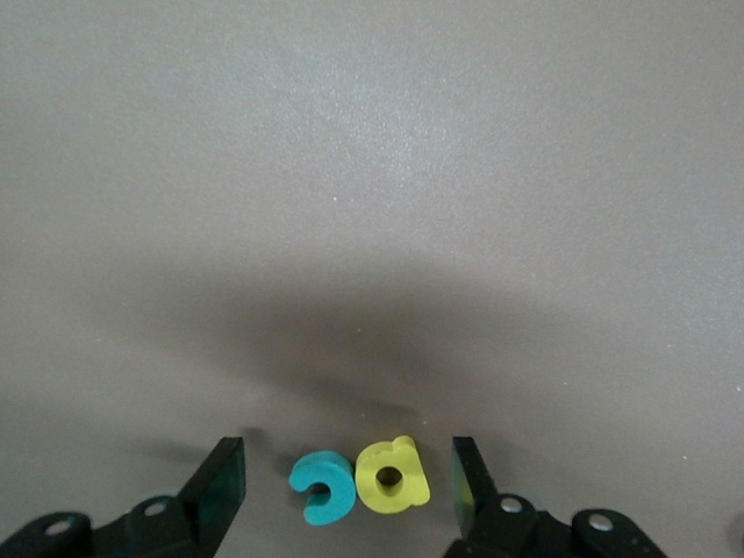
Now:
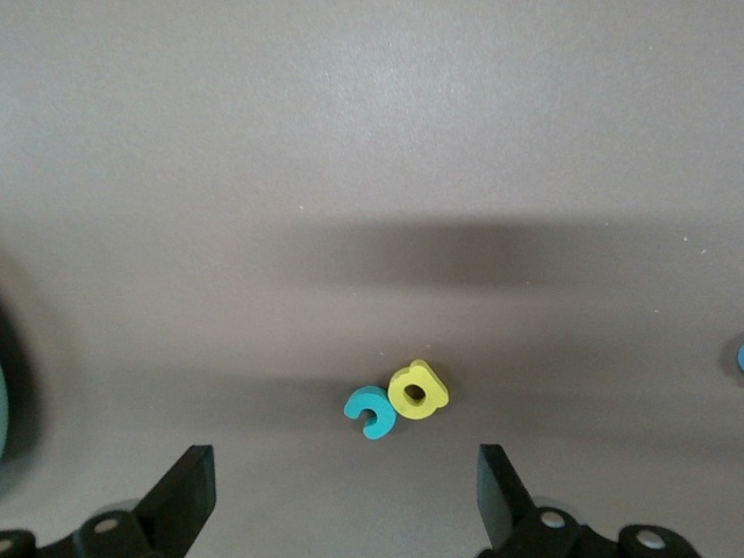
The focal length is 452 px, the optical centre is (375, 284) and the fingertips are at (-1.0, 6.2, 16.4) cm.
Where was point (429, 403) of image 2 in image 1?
[404, 497]
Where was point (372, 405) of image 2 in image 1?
[329, 480]
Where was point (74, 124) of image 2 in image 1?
out of view
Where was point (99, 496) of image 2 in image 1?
out of view
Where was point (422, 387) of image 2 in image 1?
[402, 474]
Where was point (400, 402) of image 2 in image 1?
[368, 486]
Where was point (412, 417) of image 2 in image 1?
[375, 509]
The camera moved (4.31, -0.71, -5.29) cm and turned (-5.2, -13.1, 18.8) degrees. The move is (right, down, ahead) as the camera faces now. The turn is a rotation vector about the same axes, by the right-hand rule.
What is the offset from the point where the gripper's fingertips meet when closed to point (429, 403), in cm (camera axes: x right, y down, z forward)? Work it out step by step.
Same point in image 1: (404, 497)
Lens distortion: small
Corrected for the turn = (404, 497) rotated by (5.2, 13.1, -18.8) degrees = (570, 422)
Disparity in x = 570 - 429 = 141 px
Pixels from centre = 570 - 375 = 195 px
Depth = (focal length * move right - pixels from centre * move ahead) / disparity = (452 * 4.31 - 195 * (-5.29)) / 141 = (1948.12 - (-1031.55)) / 141 = 2979.67 / 141 = 21.1 cm
Right of the camera = (x - centre x) * depth / focal length = (429 - 375) * 21.1 / 452 = 2.5 cm
Down from the camera = (y - centre y) * depth / focal length = (403 - 284) * 21.1 / 452 = 5.6 cm
Offset = (right, down, depth) - fingertips = (2.5, 5.6, 21.1) - (-1.0, 6.2, 16.4) = (3.5, -0.6, 4.7) cm
If I closed now, would that point be between the fingertips? no
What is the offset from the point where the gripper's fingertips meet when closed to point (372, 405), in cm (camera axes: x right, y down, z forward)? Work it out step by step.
Same point in image 1: (329, 480)
Lens distortion: small
Corrected for the turn = (329, 480) rotated by (5.2, 13.1, -18.8) degrees = (489, 424)
Disparity in x = 489 - 372 = 117 px
Pixels from centre = 489 - 375 = 114 px
Depth = (focal length * move right - pixels from centre * move ahead) / disparity = (452 * 4.31 - 114 * (-5.29)) / 117 = (1948.12 - (-603.06)) / 117 = 2551.18 / 117 = 21.8 cm
Right of the camera = (x - centre x) * depth / focal length = (372 - 375) * 21.8 / 452 = -0.1 cm
Down from the camera = (y - centre y) * depth / focal length = (405 - 284) * 21.8 / 452 = 5.8 cm
Offset = (right, down, depth) - fingertips = (-0.1, 5.8, 21.8) - (-1.0, 6.2, 16.4) = (0.9, -0.4, 5.4) cm
If I closed now, would that point be between the fingertips? no
